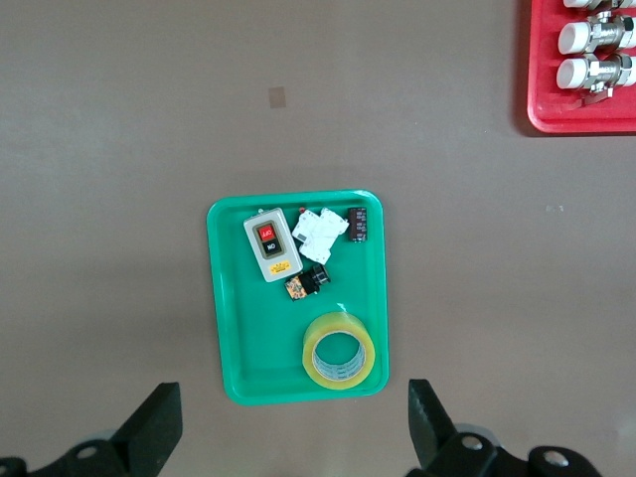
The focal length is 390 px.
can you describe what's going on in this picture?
a green tray sits on a plain grey-brown surface, holding a roll of yellowish tape, a grey switch box with red and black buttons, and a few small electrical-looking parts. part of a red tray with metal valve-like fittings with white ends shows in the top right corner. two black gripper fingers reach in from the bottom edge.
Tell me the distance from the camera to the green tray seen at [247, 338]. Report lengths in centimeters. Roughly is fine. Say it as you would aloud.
sixty-three centimetres
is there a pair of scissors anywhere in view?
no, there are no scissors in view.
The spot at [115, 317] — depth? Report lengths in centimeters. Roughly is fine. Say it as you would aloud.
sixty-one centimetres
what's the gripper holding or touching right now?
it isn't holding anything; the black fingers are open and empty.
